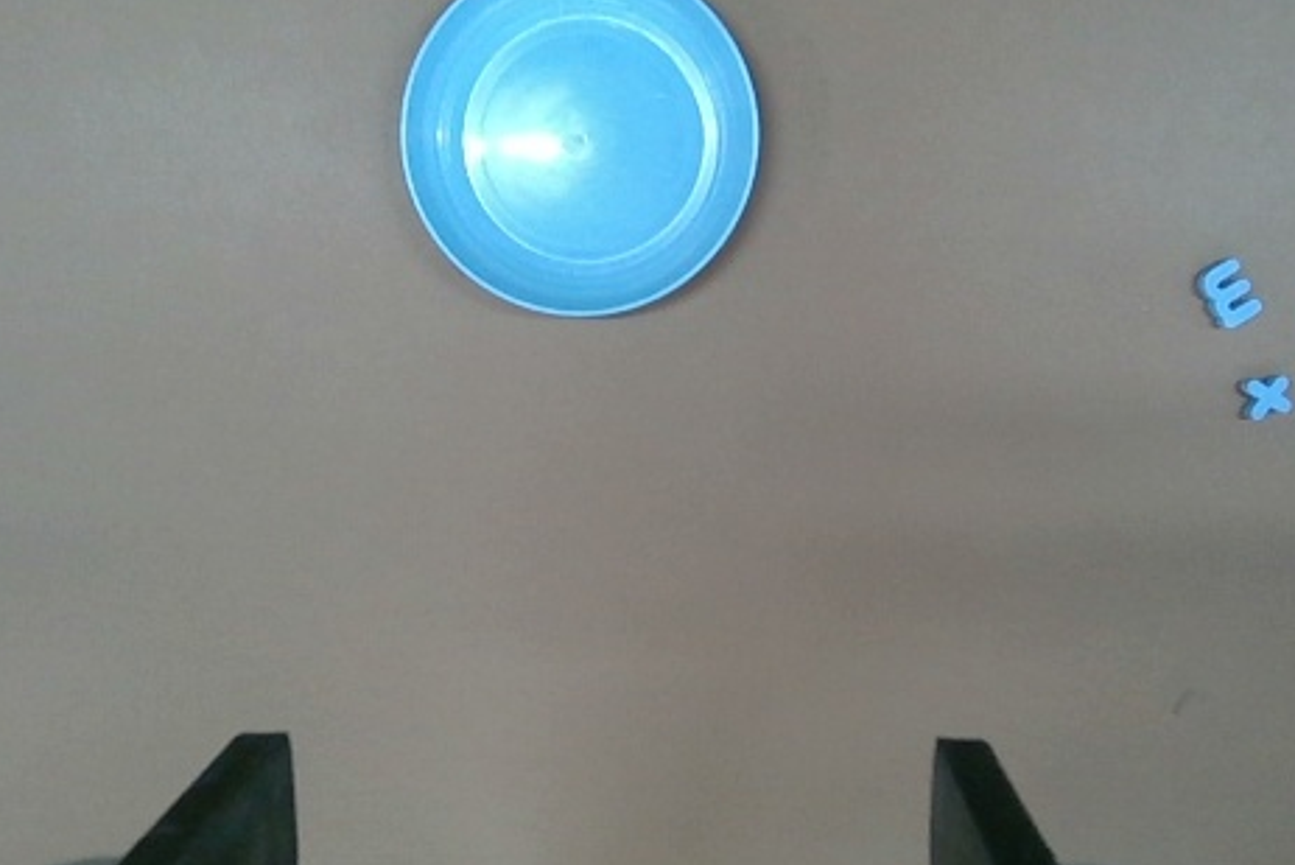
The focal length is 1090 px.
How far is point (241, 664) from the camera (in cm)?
66.7
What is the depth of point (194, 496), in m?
0.654
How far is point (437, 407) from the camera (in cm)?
64.6
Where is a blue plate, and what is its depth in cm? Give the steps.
Position in the image: (580, 110)
Edge pixels: (452, 6), (707, 261)
Span in the image = √((707 − 452)² + (261 − 6)²) = 361 px
Real span ≈ 19.9 cm
Distance from the camera = focal length × real span ÷ span in the image = 1090 × 19.9 ÷ 361 = 60.1 cm
